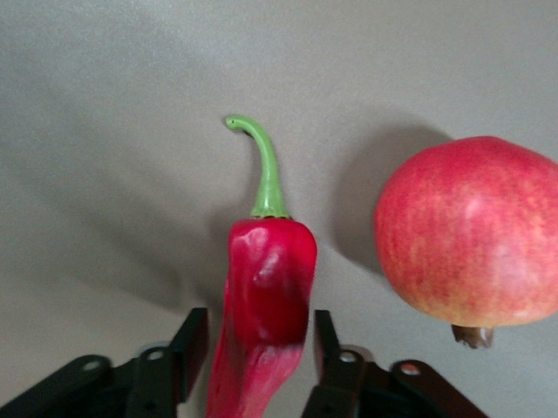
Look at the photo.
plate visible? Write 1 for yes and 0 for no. 0
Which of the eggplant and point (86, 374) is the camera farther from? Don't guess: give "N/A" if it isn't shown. N/A
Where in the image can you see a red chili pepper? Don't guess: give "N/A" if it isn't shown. (266, 296)
